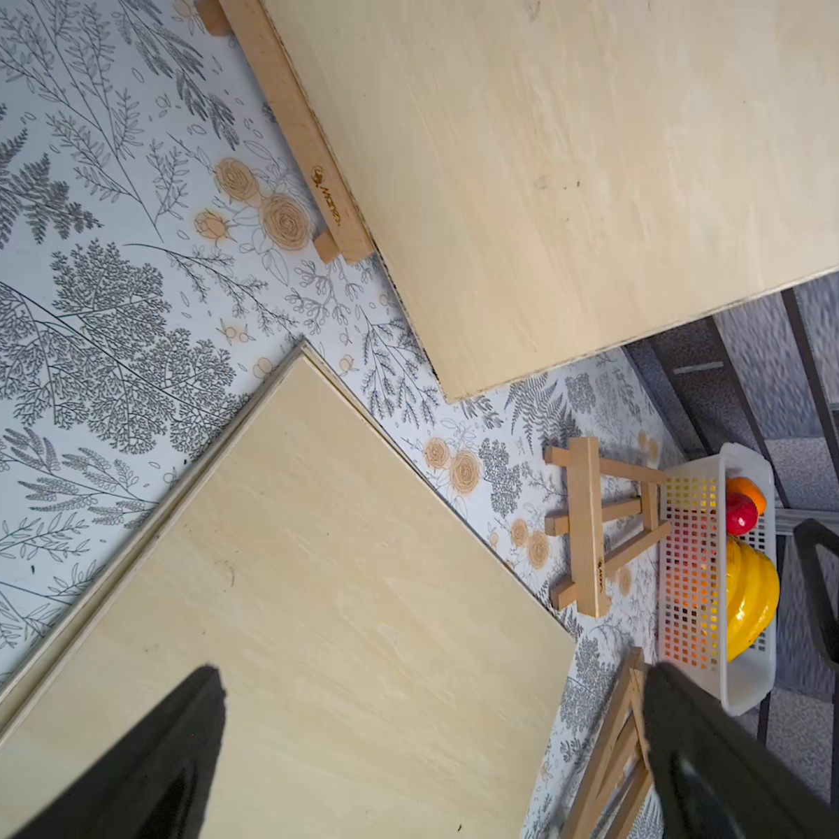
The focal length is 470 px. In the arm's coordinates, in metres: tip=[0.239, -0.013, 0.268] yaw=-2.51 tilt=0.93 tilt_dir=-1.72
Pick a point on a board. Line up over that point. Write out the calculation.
Board: at (605, 167)
Where the gripper would land: (142, 557)
Error right in the picture ≈ 0.185 m
Error up in the picture ≈ 0.210 m
Picture right, in the arm's axes = (cos(yaw), sin(yaw)) = (cos(-2.51), sin(-2.51)) = (-0.807, -0.590)
Picture up, in the arm's axes = (-sin(yaw), cos(yaw)) = (0.590, -0.807)
Move = error right · picture right + error up · picture up = 0.185 · (-0.807, -0.590) + 0.210 · (0.590, -0.807) = (-0.025, -0.279) m
Target = tip + move = (0.239, -0.013) + (-0.025, -0.279) = (0.214, -0.292) m
Length of the move = √((-0.025)² + (-0.279)²) = 0.280 m
Lined up to begin with (within 0.02 m)? 0.280 ≥ 0.02, so no
